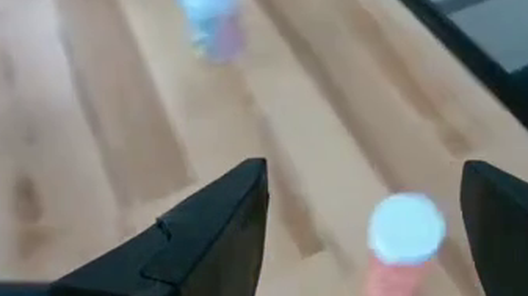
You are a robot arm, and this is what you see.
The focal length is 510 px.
is the gripper right of the round white cap located at (406, 220) Answer: No
how far is the round white cap located at (406, 220) off the gripper line vertically in the hand cam
Answer in inches. Answer: down 2.0
